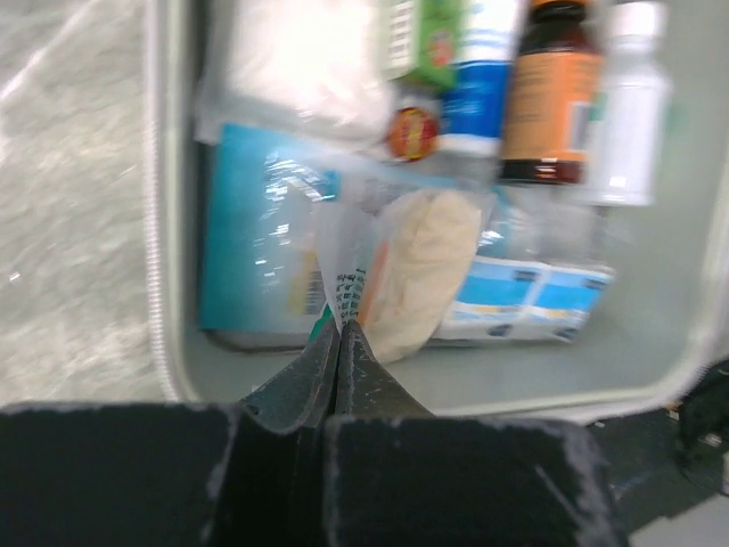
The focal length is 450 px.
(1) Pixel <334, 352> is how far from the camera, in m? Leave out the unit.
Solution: 0.112
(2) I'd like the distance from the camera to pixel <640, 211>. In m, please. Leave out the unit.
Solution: 0.246
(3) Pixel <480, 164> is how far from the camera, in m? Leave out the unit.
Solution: 0.218
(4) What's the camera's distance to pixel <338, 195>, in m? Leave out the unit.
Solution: 0.203
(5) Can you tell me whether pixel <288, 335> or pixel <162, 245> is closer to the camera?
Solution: pixel <162, 245>
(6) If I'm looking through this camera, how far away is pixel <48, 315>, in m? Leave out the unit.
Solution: 0.199
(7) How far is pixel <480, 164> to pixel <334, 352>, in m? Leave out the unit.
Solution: 0.145
